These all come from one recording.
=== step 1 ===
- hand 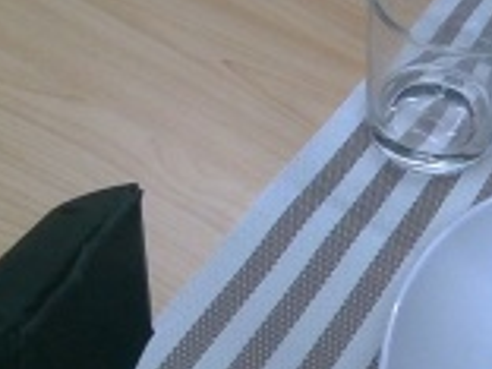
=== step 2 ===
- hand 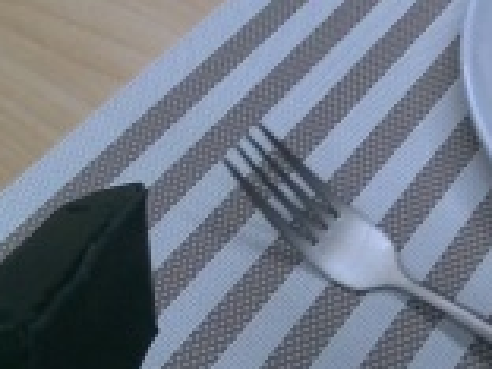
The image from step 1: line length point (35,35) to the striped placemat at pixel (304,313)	22 centimeters
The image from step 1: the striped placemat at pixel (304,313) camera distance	28 centimeters
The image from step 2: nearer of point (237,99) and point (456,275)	point (456,275)
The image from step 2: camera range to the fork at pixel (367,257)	21 centimeters
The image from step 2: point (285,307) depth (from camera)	21 centimeters
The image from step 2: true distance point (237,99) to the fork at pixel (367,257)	8 centimeters
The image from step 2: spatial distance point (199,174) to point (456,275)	9 centimeters
